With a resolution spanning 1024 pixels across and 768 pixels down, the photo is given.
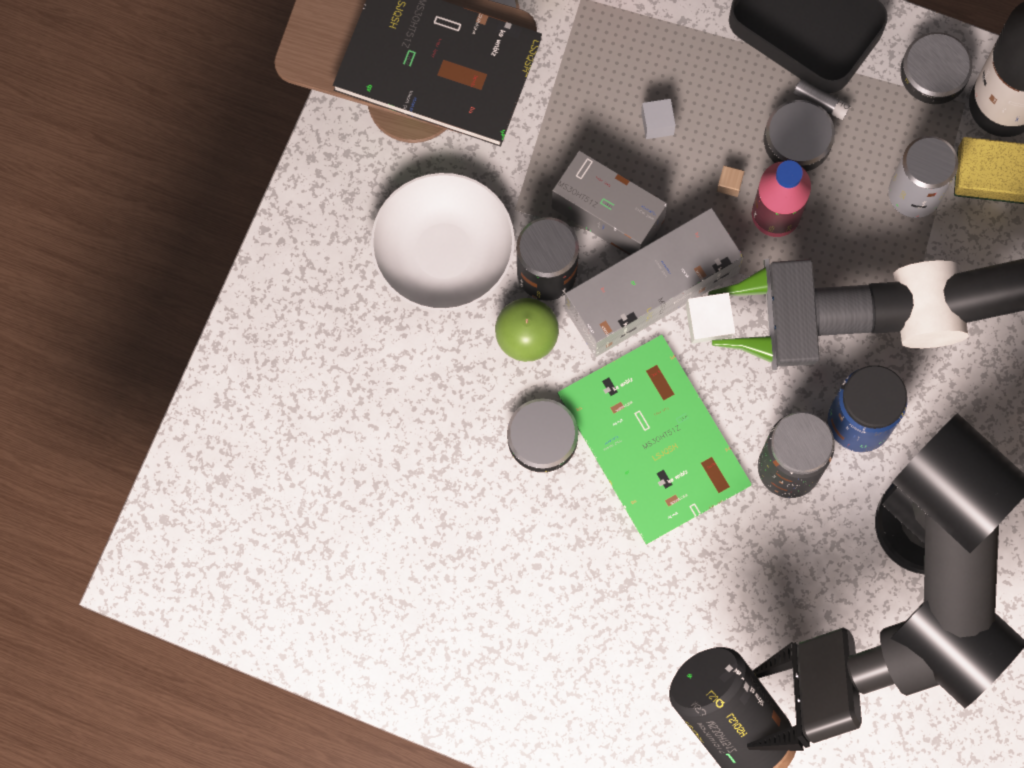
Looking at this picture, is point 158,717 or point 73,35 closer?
point 158,717

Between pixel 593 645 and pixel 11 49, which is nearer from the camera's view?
pixel 593 645

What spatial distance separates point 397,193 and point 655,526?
512 millimetres

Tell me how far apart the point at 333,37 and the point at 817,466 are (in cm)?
75.4

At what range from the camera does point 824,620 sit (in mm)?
2734

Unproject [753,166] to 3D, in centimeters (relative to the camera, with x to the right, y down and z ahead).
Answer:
(29.9, -26.9, 286.6)

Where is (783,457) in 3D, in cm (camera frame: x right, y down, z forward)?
(30.8, 8.3, 262.8)

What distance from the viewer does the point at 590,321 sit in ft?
9.010

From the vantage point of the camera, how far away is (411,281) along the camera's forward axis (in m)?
2.826

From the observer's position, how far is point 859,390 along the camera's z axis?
2659 millimetres

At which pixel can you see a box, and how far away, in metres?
(653, 282), 2.757 metres

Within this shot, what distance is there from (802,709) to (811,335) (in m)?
0.496

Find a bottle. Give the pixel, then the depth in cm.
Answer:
(781, 198), 272.7 cm

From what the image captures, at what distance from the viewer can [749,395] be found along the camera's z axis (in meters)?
2.799

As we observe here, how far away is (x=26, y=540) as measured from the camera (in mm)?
3476

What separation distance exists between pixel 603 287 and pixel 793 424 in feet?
0.956

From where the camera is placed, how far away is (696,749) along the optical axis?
270.0 centimetres

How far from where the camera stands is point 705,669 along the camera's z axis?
94.82 inches
